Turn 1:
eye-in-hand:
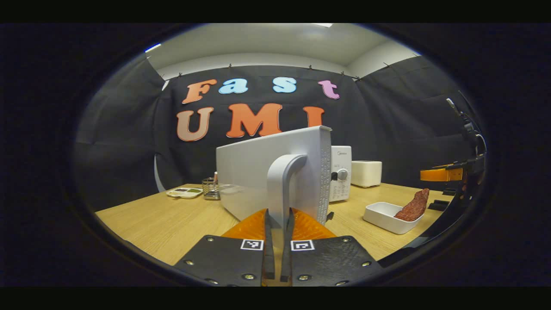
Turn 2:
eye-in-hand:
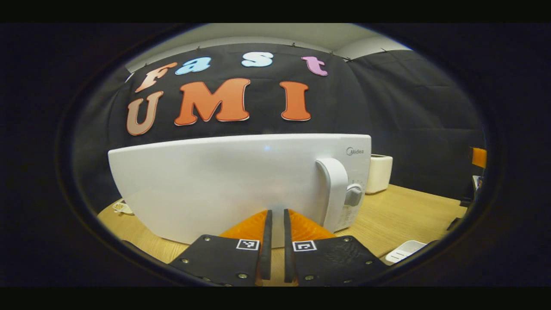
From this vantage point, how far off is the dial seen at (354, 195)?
165 millimeters
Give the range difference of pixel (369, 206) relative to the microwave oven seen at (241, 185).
130 millimeters
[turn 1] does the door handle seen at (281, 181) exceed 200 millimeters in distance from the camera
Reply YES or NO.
NO
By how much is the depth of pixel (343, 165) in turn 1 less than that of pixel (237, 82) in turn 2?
185 millimeters
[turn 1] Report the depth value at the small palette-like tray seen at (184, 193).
532 millimeters
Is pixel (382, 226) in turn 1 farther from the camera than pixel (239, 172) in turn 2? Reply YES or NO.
YES
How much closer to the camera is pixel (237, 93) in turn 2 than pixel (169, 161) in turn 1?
267 millimeters
